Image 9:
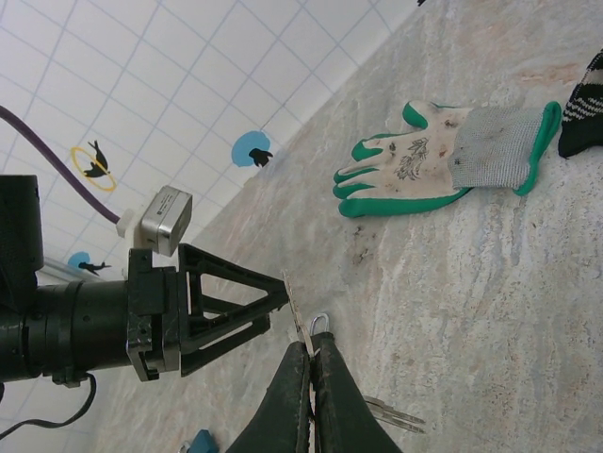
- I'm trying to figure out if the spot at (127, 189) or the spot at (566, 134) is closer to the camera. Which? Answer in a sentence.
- Comparing the spot at (127, 189) with the spot at (566, 134), the nearer to the camera is the spot at (566, 134).
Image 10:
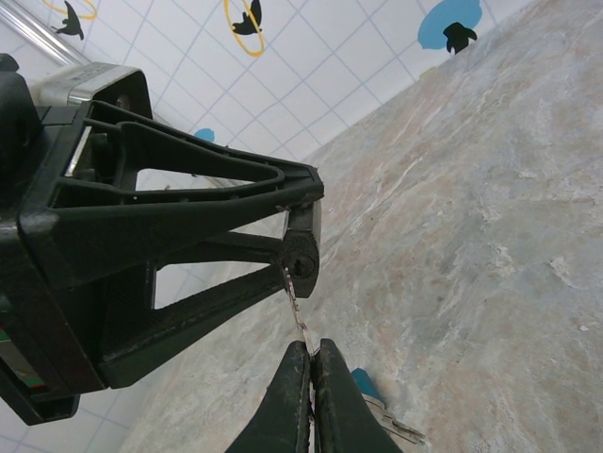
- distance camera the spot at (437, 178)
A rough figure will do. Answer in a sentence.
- Relative to the camera, the spot at (437, 178) sits at a depth of 36 cm.
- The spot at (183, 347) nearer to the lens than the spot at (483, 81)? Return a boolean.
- true
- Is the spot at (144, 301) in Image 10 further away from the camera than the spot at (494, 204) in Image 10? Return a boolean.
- false
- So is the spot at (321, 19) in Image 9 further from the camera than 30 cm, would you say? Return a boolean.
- true
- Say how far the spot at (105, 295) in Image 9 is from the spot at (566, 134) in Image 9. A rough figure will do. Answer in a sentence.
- A straight line from the spot at (105, 295) in Image 9 to the spot at (566, 134) in Image 9 would be 32 cm long.
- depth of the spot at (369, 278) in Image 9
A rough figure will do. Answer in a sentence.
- Measured from the camera, the spot at (369, 278) in Image 9 is 33 cm away.
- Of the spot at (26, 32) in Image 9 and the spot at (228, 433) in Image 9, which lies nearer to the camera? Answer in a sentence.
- Comparing how far the spot at (26, 32) in Image 9 and the spot at (228, 433) in Image 9 are from the camera, the nearer is the spot at (228, 433) in Image 9.
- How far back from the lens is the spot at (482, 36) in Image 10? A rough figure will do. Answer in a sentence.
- The spot at (482, 36) in Image 10 lies at roughly 47 cm from the camera.
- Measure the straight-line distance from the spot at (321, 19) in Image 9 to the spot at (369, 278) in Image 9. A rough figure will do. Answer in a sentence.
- Between the spot at (321, 19) in Image 9 and the spot at (369, 278) in Image 9, the distance is 44 cm.
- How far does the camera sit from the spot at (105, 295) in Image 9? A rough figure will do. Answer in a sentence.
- Relative to the camera, the spot at (105, 295) in Image 9 sits at a depth of 23 cm.
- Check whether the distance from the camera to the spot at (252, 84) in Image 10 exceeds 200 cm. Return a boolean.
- false
